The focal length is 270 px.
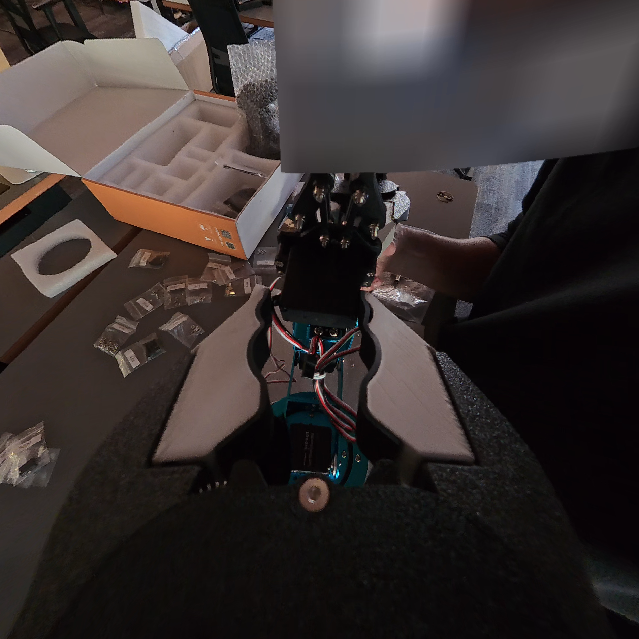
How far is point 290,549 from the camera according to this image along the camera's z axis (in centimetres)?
4.4

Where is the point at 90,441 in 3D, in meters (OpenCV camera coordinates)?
(-0.288, 0.154, 0.340)

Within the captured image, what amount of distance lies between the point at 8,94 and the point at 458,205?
3.093ft

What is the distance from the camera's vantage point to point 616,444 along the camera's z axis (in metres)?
0.165

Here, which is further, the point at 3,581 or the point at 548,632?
the point at 3,581

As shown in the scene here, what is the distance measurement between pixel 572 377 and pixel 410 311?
0.831ft

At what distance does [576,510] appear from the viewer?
186 millimetres

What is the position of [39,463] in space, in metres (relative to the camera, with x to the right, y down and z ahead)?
(-0.334, 0.171, 0.321)

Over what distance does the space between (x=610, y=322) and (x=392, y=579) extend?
0.216 meters

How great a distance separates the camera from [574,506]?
0.614ft

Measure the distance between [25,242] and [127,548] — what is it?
69.9cm

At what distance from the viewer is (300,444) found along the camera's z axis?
0.851 feet

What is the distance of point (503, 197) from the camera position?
219.6 cm

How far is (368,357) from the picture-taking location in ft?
0.351

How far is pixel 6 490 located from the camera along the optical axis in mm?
313

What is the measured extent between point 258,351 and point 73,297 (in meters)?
0.516

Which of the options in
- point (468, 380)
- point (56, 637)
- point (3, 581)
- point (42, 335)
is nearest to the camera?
point (56, 637)

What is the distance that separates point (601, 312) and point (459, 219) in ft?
1.407

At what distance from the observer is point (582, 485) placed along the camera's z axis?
184 millimetres

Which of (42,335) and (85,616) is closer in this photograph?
(85,616)

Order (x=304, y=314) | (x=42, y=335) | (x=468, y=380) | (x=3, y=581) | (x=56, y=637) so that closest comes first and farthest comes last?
1. (x=56, y=637)
2. (x=468, y=380)
3. (x=304, y=314)
4. (x=3, y=581)
5. (x=42, y=335)

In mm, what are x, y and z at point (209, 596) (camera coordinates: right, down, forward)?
(-16, 41, 40)

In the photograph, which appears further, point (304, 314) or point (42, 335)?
point (42, 335)
